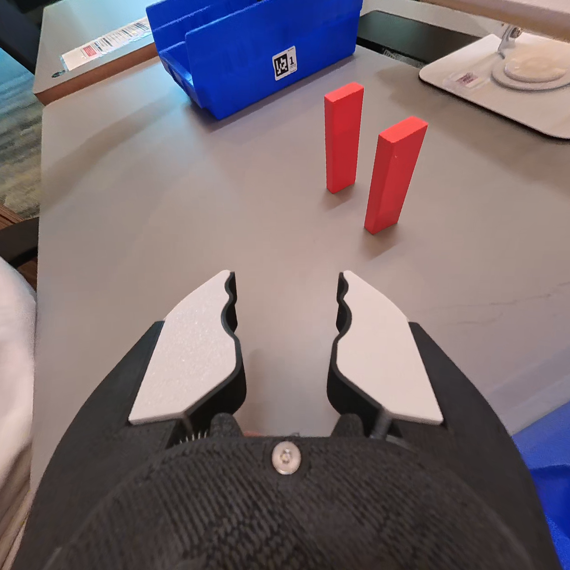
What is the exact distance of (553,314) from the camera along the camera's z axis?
173 mm

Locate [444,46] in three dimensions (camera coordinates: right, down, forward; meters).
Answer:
(0.244, -0.363, 0.376)

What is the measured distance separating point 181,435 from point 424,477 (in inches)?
2.14

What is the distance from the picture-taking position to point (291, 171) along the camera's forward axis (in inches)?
11.86

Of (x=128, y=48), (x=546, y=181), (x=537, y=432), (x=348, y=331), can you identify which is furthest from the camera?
(x=128, y=48)

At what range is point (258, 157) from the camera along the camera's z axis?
32.7cm

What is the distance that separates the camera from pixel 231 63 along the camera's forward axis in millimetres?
340

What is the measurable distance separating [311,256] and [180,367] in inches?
7.06

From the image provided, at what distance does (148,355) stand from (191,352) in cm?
1.3

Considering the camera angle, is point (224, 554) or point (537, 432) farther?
point (537, 432)

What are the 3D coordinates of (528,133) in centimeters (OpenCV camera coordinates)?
(26.0, -16.1, 26.2)

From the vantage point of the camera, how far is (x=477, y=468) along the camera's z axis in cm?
5.1

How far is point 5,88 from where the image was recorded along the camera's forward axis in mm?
3228

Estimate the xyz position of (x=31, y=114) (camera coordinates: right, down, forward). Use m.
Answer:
(-2.686, -1.800, 2.640)

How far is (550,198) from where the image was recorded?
0.719 ft

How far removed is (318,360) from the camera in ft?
0.613

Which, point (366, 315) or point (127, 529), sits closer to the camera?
point (127, 529)

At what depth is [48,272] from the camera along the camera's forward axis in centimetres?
28.8

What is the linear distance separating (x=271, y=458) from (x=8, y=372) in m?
0.328

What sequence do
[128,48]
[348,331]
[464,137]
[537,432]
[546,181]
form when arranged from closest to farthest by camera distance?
[348,331], [537,432], [546,181], [464,137], [128,48]

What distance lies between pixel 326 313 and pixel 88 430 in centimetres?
16.8

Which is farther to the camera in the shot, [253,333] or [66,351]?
[66,351]

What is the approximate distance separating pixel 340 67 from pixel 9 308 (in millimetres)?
555
